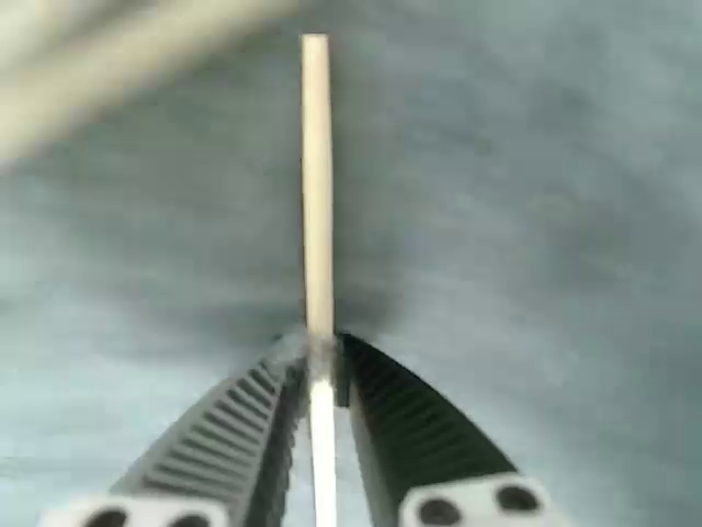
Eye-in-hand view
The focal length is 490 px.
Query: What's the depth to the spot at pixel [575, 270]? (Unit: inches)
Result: 5in
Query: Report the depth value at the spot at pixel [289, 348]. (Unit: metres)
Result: 0.11m
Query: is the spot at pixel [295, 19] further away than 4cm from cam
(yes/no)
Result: yes
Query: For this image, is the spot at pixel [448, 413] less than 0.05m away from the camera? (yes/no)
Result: no
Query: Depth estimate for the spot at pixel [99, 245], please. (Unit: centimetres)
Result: 12cm
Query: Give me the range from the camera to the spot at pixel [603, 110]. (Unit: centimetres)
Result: 10cm
